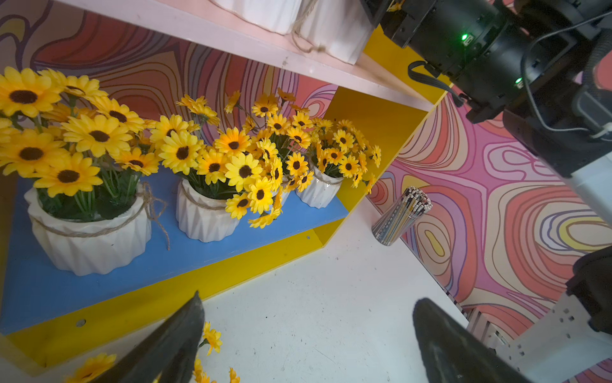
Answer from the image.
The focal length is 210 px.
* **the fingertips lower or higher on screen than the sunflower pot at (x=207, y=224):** Lower
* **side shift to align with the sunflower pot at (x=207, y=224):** Left by 13.1 cm
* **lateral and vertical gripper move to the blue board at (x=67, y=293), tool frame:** Left by 24.0 cm / down by 9.6 cm
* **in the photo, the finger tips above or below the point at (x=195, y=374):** Above
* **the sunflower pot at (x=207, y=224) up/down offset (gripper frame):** Down by 7.8 cm
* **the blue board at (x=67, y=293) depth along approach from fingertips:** 8.4 cm
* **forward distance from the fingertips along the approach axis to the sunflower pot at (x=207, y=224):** 16.9 cm
